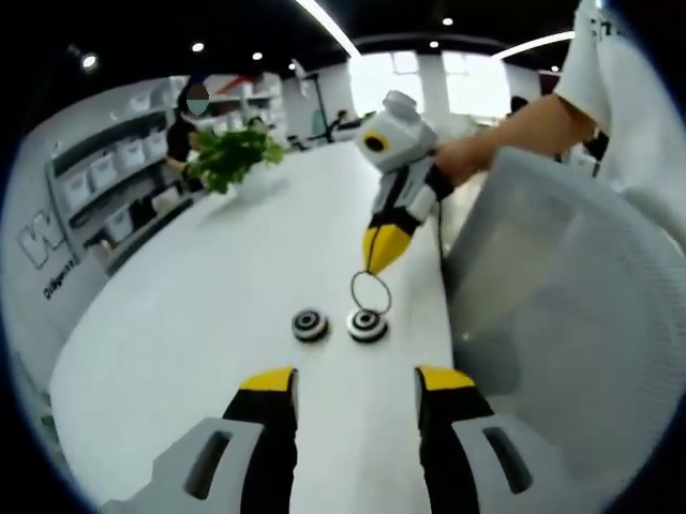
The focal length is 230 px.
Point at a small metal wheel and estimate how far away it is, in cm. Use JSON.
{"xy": [311, 323], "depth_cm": 24.3}
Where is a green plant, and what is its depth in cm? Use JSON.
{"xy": [229, 154], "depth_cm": 62.5}
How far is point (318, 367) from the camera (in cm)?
21.9
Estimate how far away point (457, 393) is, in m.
0.07
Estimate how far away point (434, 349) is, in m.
0.21
